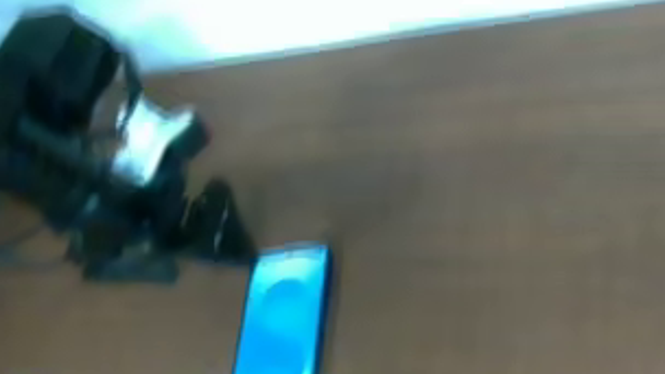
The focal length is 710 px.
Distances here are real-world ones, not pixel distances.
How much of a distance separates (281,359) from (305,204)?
14.9 centimetres

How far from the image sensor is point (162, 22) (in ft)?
2.639

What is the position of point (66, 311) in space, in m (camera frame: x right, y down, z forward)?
(-0.252, 0.119, 0.721)

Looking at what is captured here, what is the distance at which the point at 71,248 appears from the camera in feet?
1.827

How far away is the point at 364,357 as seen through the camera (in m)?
0.543

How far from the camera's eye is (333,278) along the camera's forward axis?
59.6 cm

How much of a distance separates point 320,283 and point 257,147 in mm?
193

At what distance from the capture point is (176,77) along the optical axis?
85.7 centimetres

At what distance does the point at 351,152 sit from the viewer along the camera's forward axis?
2.176 feet

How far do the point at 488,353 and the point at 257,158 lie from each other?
322 mm

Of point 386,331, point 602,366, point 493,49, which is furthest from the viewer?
point 493,49

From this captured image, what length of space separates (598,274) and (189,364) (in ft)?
1.126

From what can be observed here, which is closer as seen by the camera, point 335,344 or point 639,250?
point 639,250

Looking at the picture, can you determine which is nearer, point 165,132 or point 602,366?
point 602,366

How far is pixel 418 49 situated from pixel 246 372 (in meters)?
0.344

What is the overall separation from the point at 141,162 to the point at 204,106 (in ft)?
0.890

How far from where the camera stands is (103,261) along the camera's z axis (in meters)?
0.569

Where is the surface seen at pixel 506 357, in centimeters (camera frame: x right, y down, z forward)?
(12.3, 11.9, 49.0)

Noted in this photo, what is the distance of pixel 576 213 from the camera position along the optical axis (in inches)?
20.55

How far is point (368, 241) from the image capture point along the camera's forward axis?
1.964ft

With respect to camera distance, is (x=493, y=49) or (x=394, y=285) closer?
(x=394, y=285)

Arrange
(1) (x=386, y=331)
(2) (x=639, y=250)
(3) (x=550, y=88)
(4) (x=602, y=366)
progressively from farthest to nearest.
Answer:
(3) (x=550, y=88), (1) (x=386, y=331), (2) (x=639, y=250), (4) (x=602, y=366)

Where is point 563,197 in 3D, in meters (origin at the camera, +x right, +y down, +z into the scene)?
(0.179, 0.009, 0.534)
